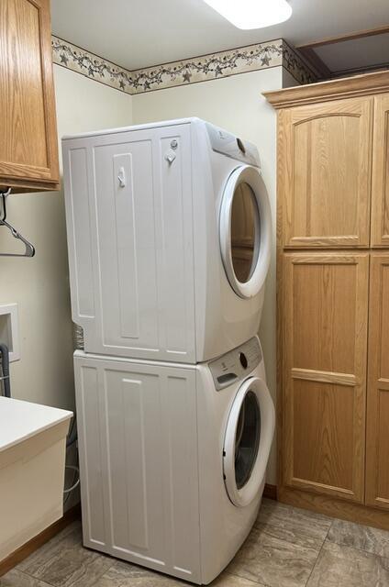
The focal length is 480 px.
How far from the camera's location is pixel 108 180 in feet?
6.11

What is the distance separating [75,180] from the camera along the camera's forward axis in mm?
1932

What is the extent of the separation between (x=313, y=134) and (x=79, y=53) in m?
1.19

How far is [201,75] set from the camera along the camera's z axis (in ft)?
8.19

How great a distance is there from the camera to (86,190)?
191 centimetres

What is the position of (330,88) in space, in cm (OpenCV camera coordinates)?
(61, -91, 212)

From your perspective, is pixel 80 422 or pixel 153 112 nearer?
pixel 80 422

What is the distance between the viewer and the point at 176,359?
5.98 ft

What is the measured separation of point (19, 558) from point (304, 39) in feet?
8.93

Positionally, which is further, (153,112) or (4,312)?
(153,112)

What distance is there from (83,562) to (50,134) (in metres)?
1.79

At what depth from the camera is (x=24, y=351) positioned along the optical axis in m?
2.10

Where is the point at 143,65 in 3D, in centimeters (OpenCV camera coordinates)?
(-28, -124, 259)

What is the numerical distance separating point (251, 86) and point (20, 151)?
1316 mm

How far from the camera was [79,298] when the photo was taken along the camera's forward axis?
200cm

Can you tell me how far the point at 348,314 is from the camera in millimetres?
2221

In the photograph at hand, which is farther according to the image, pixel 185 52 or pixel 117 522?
pixel 185 52

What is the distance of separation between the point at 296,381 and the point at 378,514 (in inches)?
28.5

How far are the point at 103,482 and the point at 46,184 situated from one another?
127 centimetres

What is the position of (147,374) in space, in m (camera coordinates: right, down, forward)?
(-0.19, 0.32, 1.90)

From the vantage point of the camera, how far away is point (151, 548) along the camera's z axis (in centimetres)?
198
